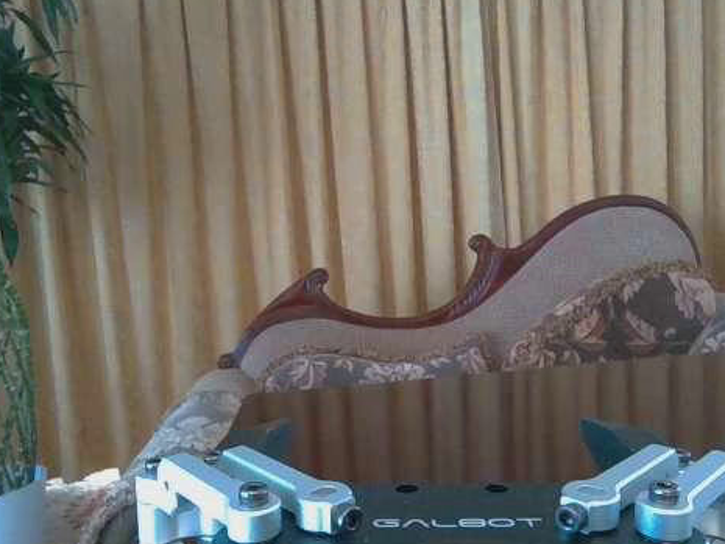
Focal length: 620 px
Query: What depth does the camera see the spot at 147,38 at? (in feet) Leave out the unit.
Result: 8.2
Query: What distance is the spot at 120,315 from the camera at? (in feet) Leave out the unit.
Result: 8.4
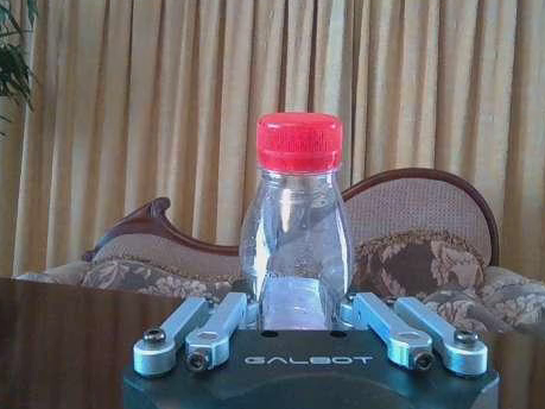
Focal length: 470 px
Query: What depth does the camera see the spot at 539,20 at? (in feet) Leave out the unit.
Result: 7.4
Query: What distance is the spot at 321,70 from the camera at? (in feet) Leave out the unit.
Result: 7.8
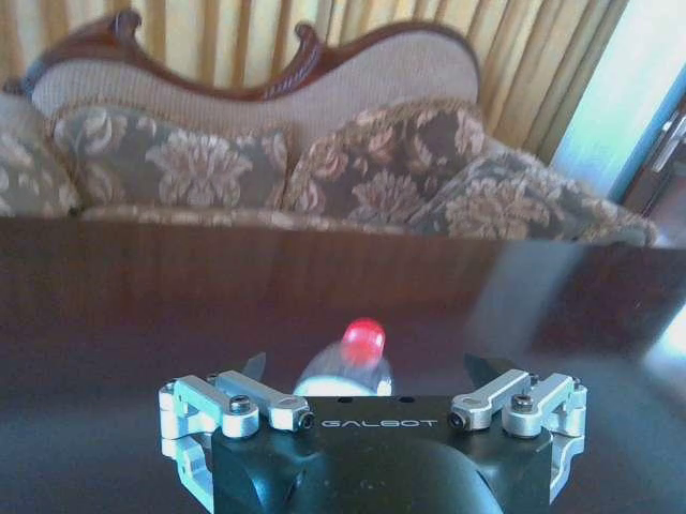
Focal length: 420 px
Query: What depth does the camera see the spot at 359,164 at? (in feet) Leave out the unit.
Result: 4.9
Query: What distance is the spot at 309,60 from the camera at? (in feet) Leave out the unit.
Result: 5.1
